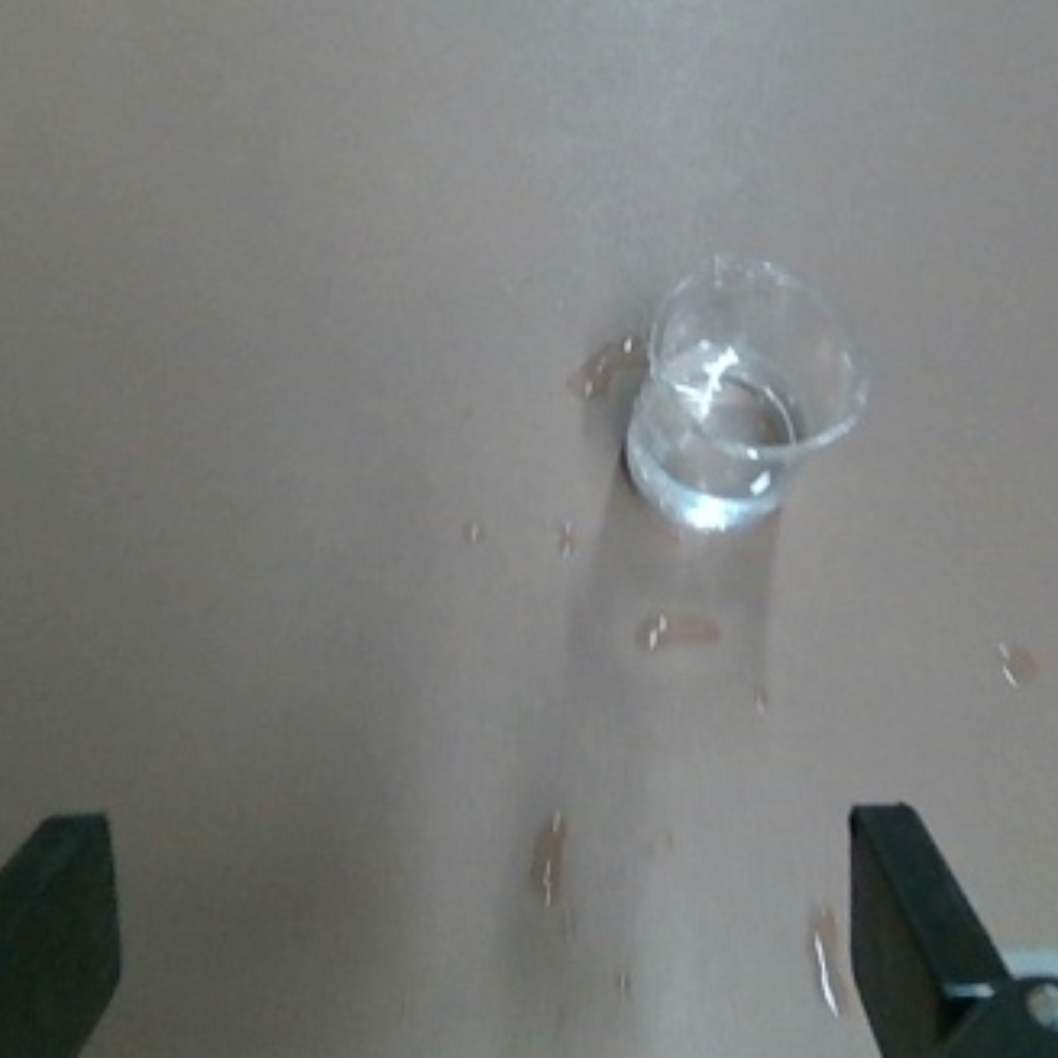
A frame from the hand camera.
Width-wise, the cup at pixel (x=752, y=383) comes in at 5.5 cm.
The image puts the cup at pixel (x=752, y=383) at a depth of 34.0 cm.
